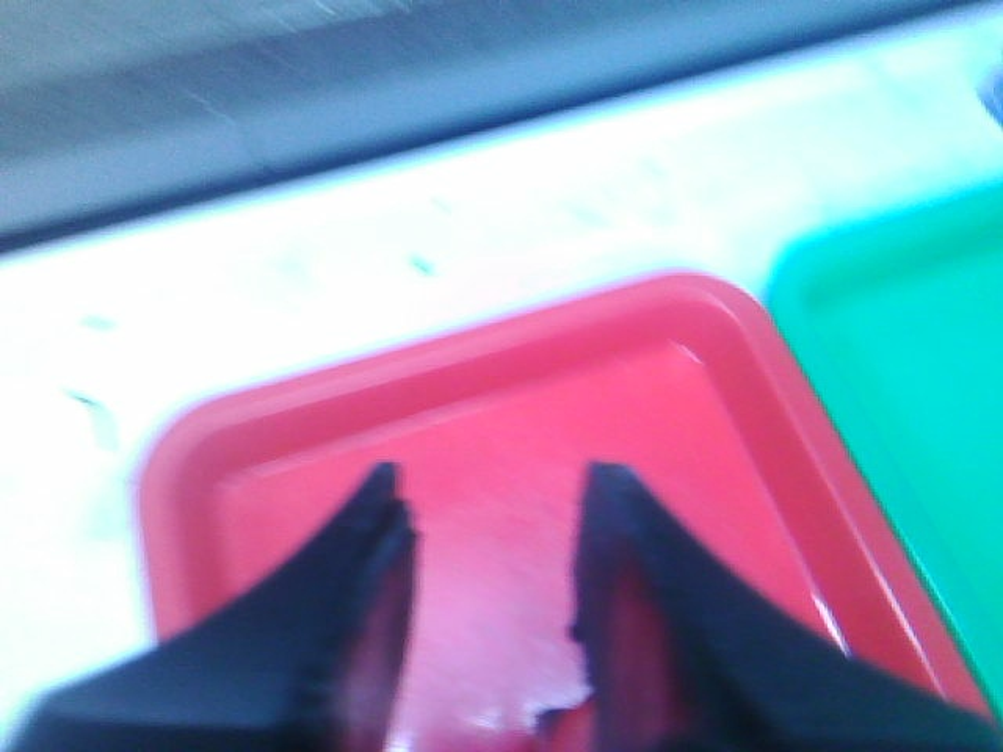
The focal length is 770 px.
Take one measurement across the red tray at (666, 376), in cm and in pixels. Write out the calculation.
True size ≈ 14.6 cm
Edge pixels: (537, 313), (570, 701)
Size in the image = sqrt((570 - 537)^2 + (701 - 313)^2) = 389 px
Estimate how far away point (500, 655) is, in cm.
28.5
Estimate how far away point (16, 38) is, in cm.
28.5
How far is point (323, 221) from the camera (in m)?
0.371
